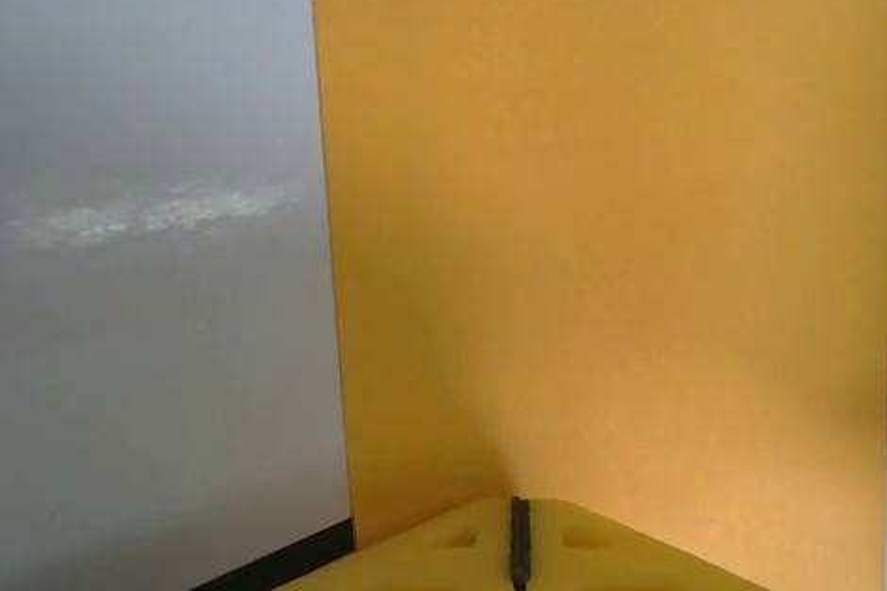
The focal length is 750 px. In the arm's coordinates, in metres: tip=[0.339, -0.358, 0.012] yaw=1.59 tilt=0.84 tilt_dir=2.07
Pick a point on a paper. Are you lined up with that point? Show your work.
Paper: at (610, 185)
Where the gripper would land if it went straight down: (499, 525)
Gap right in the picture: about 0.019 m
Gap up in the picture: about 0.044 m
Picture right, in the arm's axes = (cos(yaw), sin(yaw)) = (cos(1.59), sin(1.59)) = (-0.019, 1.000)
Picture up, in the arm's axes = (-sin(yaw), cos(yaw)) = (-1.000, -0.019)
Move = gap right * picture right + gap up * picture up = 0.019 * (-0.019, 1.000) + 0.044 * (-1.000, -0.019) = (-0.044, 0.018) m
Target = tip + move = (0.339, -0.358) + (-0.044, 0.018) = (0.295, -0.340) m
Distance to move = sqrt((-0.044)^2 + 0.018^2) = 0.048 m
Lined up (within 0.02 m)? 0.048 >= 0.02, so no
